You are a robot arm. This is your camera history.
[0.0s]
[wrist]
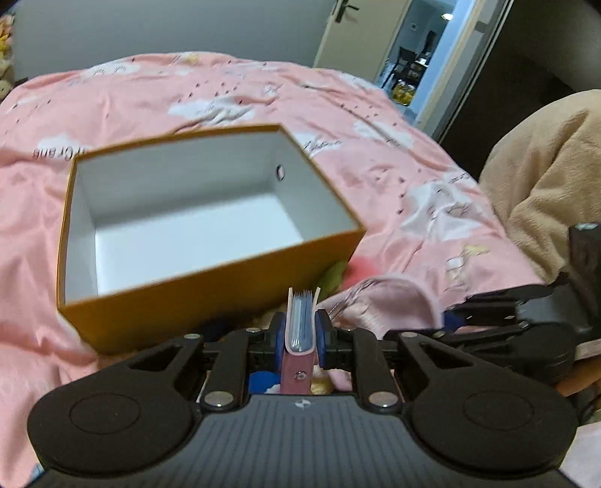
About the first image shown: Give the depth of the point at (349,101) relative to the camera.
0.9 m
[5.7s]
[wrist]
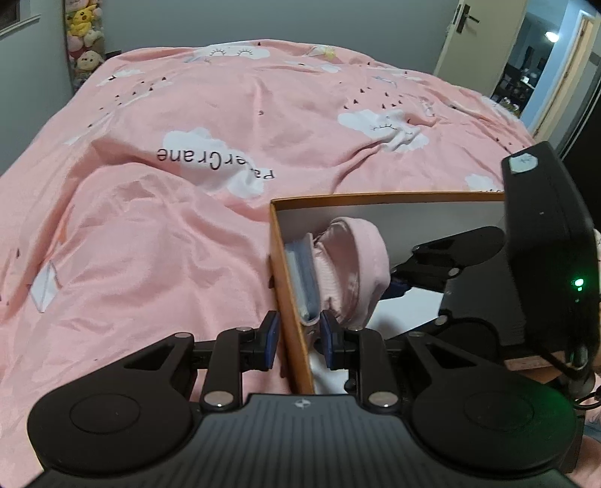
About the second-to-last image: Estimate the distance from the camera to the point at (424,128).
2.1 m
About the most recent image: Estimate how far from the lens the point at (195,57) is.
0.6 m
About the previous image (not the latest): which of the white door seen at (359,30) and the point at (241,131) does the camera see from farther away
The white door seen at (359,30)
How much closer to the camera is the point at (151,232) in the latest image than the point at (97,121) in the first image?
0.2 m
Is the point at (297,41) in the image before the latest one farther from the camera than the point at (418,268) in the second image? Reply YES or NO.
YES
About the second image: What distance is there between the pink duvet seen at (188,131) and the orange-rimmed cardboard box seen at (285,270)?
0.3 m
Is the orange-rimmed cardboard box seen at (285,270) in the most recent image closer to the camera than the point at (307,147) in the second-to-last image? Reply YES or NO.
YES
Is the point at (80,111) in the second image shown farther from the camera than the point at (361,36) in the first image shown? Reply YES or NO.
NO
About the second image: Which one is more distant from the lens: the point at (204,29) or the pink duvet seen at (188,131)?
The point at (204,29)
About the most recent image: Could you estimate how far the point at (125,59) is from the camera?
0.6 m
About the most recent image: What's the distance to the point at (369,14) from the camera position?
1.3 m
